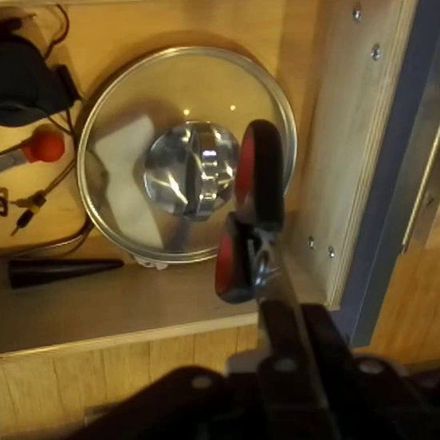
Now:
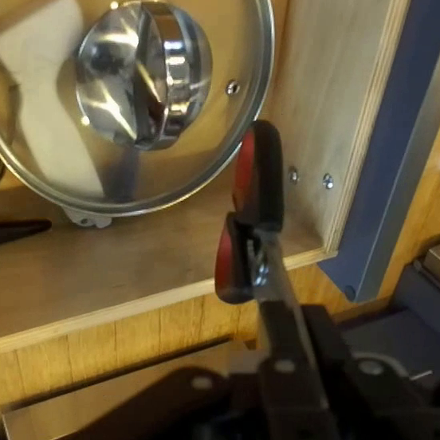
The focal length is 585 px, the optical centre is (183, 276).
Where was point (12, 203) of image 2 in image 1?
[97, 247]
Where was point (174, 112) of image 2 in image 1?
[208, 199]
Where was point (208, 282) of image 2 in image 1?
[230, 319]
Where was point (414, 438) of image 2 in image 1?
on the gripper
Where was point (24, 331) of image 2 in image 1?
[94, 338]
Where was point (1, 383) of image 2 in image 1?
[87, 388]
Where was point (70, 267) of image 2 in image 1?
[133, 297]
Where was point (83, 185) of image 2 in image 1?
[147, 238]
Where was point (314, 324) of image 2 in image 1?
on the gripper
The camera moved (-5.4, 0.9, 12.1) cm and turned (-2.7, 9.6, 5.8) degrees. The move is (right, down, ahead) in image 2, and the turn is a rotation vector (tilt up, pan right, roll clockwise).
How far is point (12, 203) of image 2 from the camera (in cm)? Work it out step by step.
In image 1: (97, 247)
Lens distortion: small
Without the rotation = (97, 247) rotated by (2.7, -9.6, -5.8) degrees = (-11, 232)
Parallax in y = 232 - 203 = 29 px
Pixels from centre = 232 - 276 = -44 px
Depth = (focal length * move down - pixels from centre * move ahead) / parallax = (585 * 0.9 - (-44) * 12.1) / 29 = (526.5 - (-532.4)) / 29 = 1058.9 / 29 = 36.5 cm
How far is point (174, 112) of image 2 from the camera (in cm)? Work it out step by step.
In image 1: (208, 199)
Lens distortion: small
Without the rotation = (208, 199) rotated by (2.7, -9.6, -5.8) degrees = (100, 173)
Parallax in x = 100 - 174 = -74 px
Pixels from centre = 100 - 183 = -83 px
Depth = (focal length * move right - pixels from centre * move ahead) / parallax = (585 * (-5.4) - (-83) * 12.1) / (-74) = (-3159 - (-1004.3)) / (-74) = -2154.7 / (-74) = 29.1 cm
